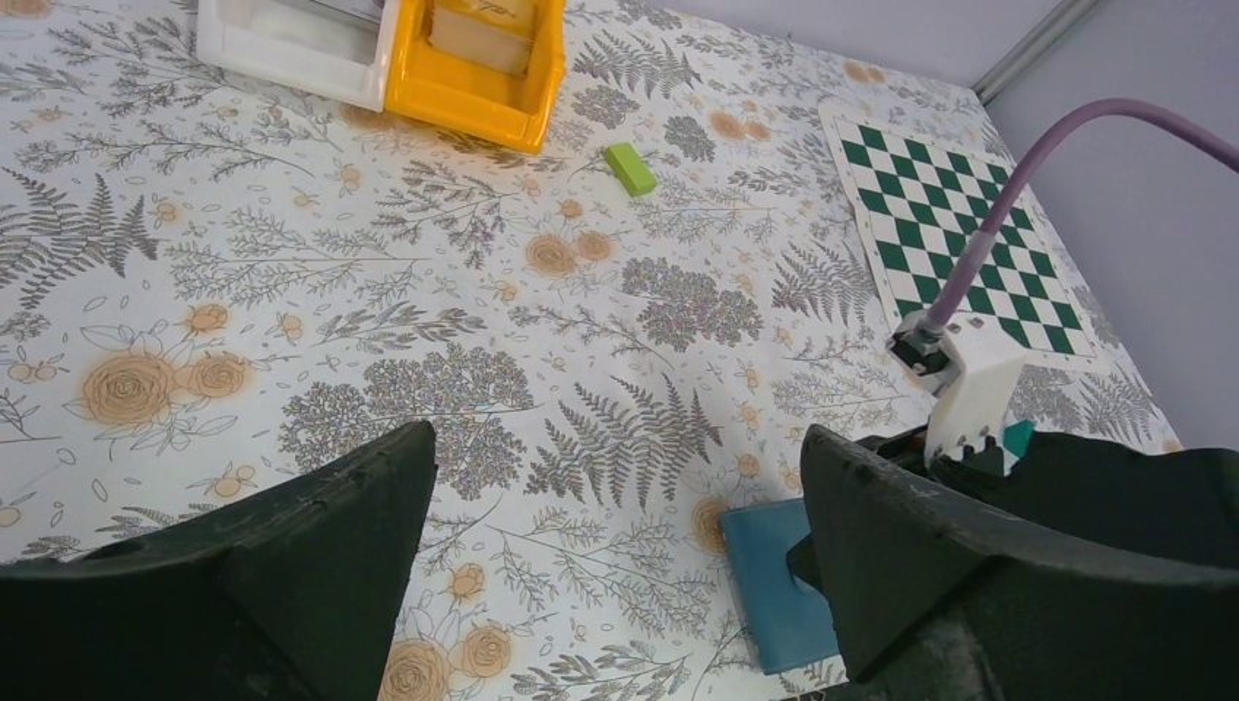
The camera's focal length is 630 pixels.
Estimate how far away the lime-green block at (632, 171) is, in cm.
58.7
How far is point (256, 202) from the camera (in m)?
0.419
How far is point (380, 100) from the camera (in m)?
0.457
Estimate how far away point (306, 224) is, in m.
0.426
